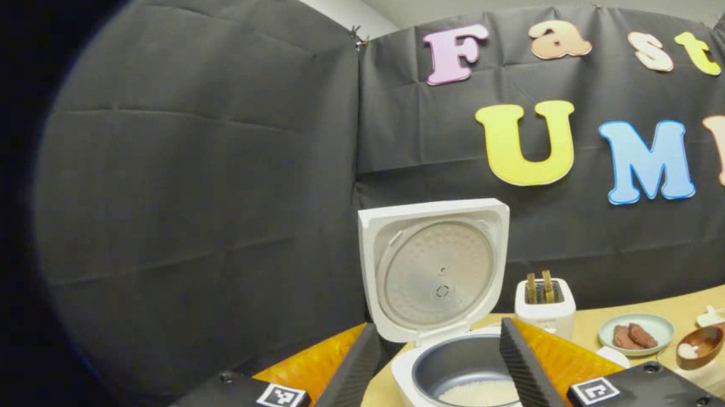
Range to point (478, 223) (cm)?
40.6 cm
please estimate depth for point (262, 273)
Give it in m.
0.796 m
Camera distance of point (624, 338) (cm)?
33.1 cm
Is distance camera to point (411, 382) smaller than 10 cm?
no
